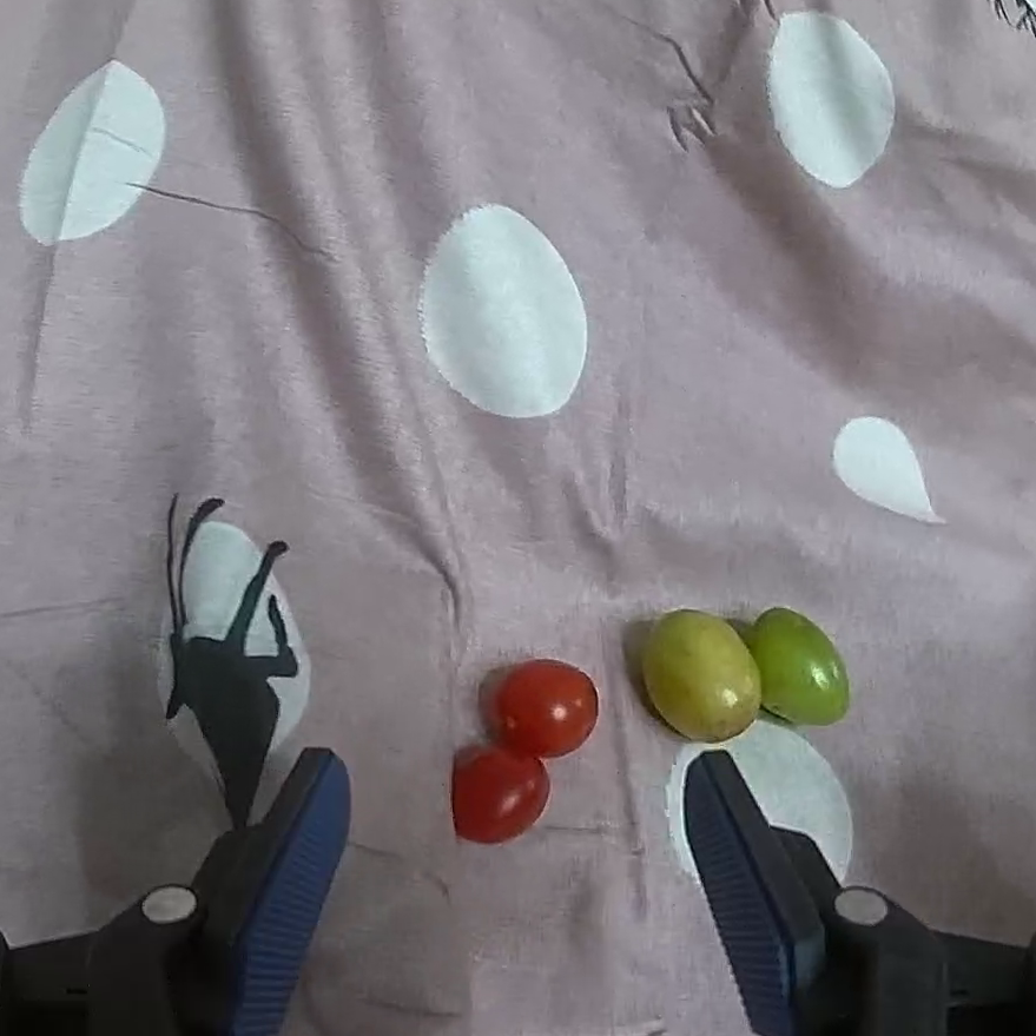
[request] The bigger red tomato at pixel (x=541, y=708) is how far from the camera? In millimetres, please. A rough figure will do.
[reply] 201 mm.
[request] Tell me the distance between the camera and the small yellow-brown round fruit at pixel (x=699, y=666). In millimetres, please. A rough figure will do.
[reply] 213 mm.
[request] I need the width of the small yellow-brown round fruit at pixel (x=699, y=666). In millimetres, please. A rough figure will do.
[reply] 35 mm.
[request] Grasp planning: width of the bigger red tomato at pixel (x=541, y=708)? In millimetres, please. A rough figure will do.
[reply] 30 mm.
